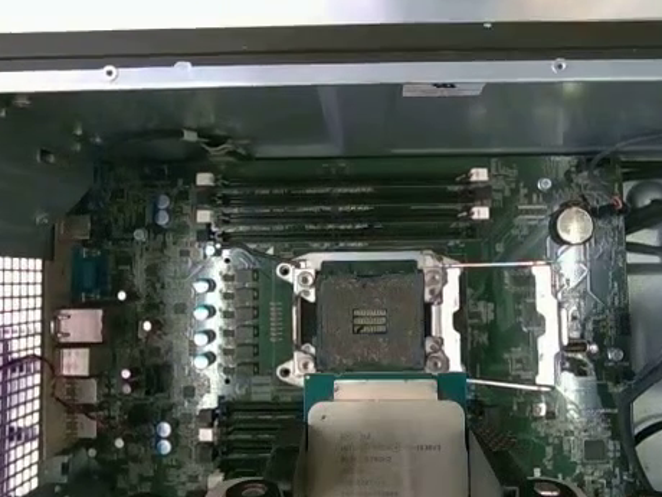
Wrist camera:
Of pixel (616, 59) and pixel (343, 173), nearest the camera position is pixel (616, 59).
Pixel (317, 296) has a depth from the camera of 32 cm.
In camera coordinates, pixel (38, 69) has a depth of 18 cm.
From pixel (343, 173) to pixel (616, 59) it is 17 cm.
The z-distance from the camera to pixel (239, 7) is 35 cm.
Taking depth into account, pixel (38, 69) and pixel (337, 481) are 15 cm apart.
